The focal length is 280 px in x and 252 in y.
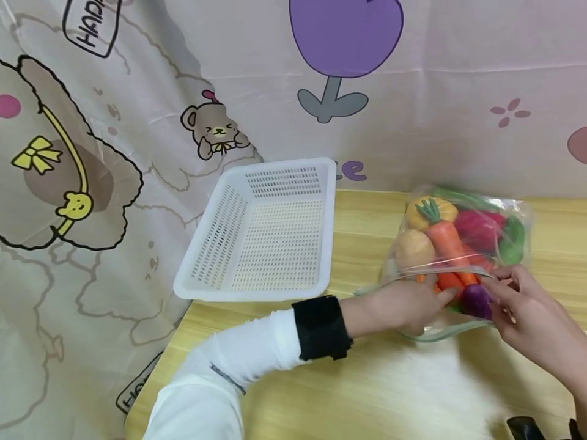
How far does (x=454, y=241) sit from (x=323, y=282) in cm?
22.7

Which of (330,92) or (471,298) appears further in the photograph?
(330,92)

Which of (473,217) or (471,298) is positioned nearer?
(471,298)

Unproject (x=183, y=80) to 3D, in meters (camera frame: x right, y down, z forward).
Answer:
(-0.180, -0.255, 0.481)

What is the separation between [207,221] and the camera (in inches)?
22.72

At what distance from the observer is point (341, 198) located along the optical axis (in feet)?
2.202

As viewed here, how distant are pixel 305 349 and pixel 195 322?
337 mm

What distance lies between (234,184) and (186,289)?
0.282m

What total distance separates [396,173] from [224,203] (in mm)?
378

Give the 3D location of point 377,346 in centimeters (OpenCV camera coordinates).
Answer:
(13.1, 21.8, 42.5)

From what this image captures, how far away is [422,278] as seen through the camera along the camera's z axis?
0.373 m

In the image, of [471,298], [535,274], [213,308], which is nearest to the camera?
[471,298]

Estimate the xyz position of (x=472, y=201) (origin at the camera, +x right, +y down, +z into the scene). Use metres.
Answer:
(0.334, -0.037, 0.494)

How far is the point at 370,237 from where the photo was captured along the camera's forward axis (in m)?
0.567

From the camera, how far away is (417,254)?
43.6 cm

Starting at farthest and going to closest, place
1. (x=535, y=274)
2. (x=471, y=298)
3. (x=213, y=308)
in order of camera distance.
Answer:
(x=213, y=308) → (x=535, y=274) → (x=471, y=298)

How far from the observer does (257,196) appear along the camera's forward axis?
70.1cm

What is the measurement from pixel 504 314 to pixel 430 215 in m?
0.223

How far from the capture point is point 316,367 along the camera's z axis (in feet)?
1.432

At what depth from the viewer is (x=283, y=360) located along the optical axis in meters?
0.291

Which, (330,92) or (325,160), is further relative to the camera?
(325,160)

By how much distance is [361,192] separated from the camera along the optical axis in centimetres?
65.2

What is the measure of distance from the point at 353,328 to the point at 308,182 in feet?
1.356
